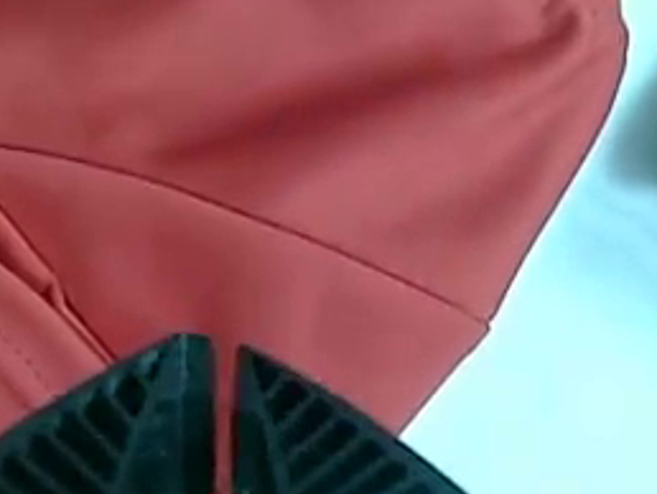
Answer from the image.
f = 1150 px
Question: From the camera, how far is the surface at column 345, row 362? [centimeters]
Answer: About 20.3 centimeters.

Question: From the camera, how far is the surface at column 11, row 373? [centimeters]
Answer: About 19.0 centimeters.

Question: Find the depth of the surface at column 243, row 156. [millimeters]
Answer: About 192 millimeters.

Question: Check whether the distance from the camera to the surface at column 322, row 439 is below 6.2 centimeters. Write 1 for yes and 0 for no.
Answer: 0

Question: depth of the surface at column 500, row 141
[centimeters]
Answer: About 20.0 centimeters.

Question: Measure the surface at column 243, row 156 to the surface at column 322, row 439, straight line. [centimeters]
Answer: About 8.8 centimeters.

